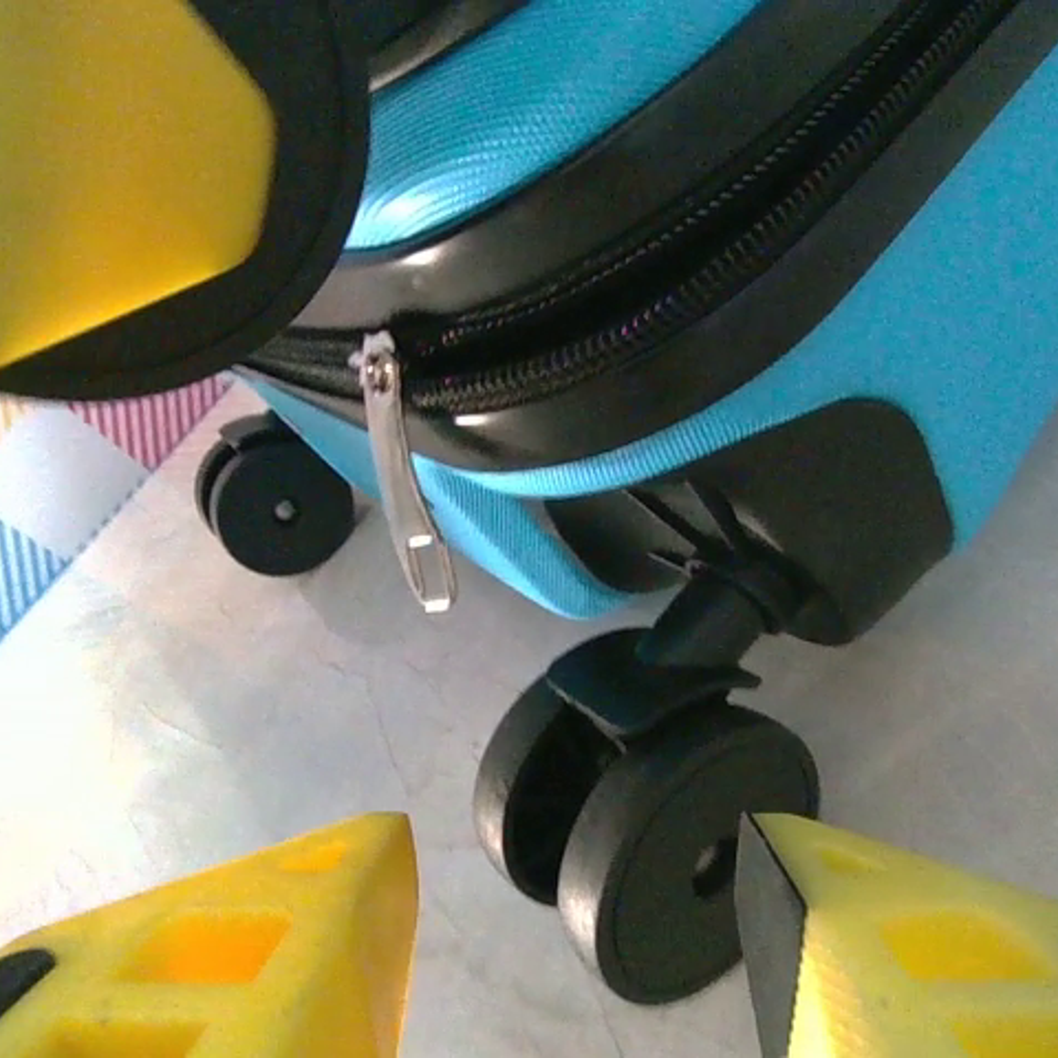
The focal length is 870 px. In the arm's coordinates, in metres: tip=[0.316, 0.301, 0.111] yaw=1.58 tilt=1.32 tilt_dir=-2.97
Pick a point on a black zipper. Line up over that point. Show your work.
Black zipper: pixel (510, 353)
Where the gripper would land: below the picture
Gap right in the picture ≈ 0.007 m
Gap up in the picture ≈ 0.059 m
Picture right, in the arm's axes = (cos(yaw), sin(yaw)) = (cos(1.58), sin(1.58)) = (-0.009, 1.000)
Picture up, in the arm's axes = (-sin(yaw), cos(yaw)) = (-1.000, -0.009)
Move = gap right · picture right + gap up · picture up = 0.007 · (-0.009, 1.000) + 0.059 · (-1.000, -0.009) = (-0.059, 0.006) m
Target = tip + move = (0.316, 0.301) + (-0.059, 0.006) = (0.257, 0.307) m
Length of the move = √((-0.059)² + 0.006²) = 0.059 m
Lined up to begin with (within 0.02 m)? 0.059 ≥ 0.02, so no
